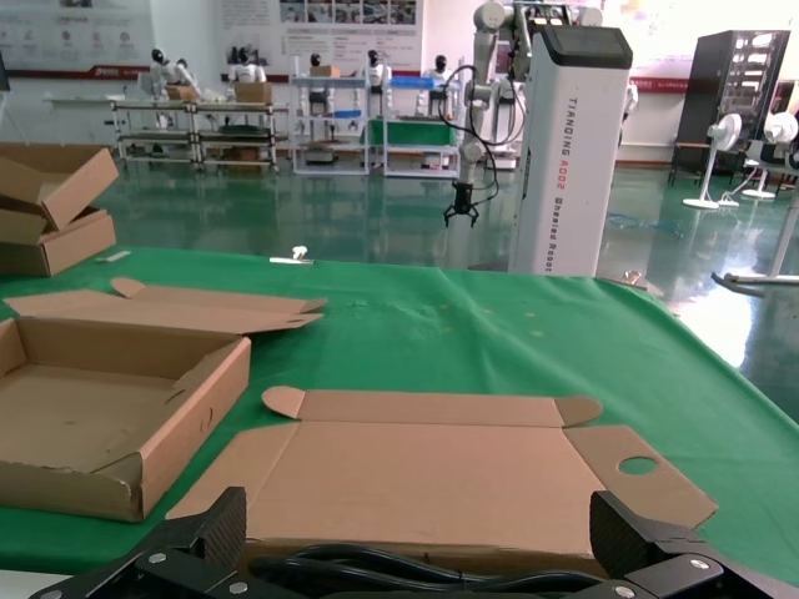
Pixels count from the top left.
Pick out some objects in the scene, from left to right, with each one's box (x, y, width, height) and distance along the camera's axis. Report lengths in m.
- open brown cardboard box: [0, 280, 325, 242]; 0.447 m
- open brown cardboard box: [0, 144, 119, 132]; 0.716 m
- open brown cardboard box: [169, 387, 548, 186]; 0.329 m
- open brown cardboard box: [233, 82, 39, 23]; 5.227 m
- black cable bundle: [250, 544, 353, 54]; 0.224 m
- white metal shelf: [288, 57, 83, 118]; 5.473 m
- white robot cabinet: [444, 2, 189, 274]; 1.397 m
- black metal rack: [674, 30, 116, 142]; 4.584 m
- white fan: [682, 114, 60, 96]; 4.101 m

